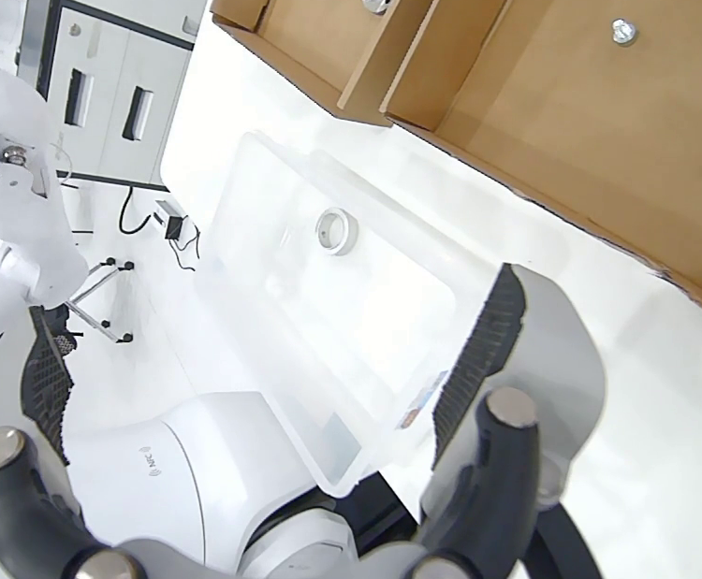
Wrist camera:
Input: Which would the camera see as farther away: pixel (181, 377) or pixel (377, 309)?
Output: pixel (181, 377)
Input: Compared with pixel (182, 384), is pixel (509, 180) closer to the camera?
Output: yep
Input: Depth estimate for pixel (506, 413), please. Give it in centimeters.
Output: roughly 7.8 cm
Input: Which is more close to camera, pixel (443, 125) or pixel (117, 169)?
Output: pixel (443, 125)
